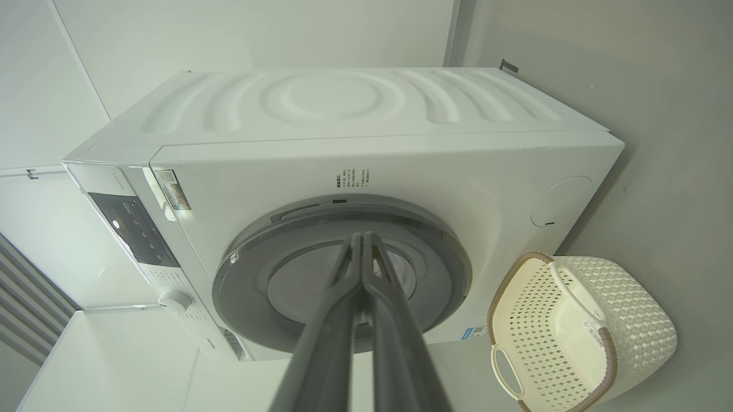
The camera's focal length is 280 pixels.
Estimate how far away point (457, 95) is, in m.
0.581
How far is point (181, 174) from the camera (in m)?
0.357
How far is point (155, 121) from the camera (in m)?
0.437
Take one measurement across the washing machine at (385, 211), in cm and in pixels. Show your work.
Real span ≈ 76.9 cm
Edge pixels: (103, 219), (583, 207)
Apparent span = √((583 - 103)² + (219 - 207)²) = 480 px
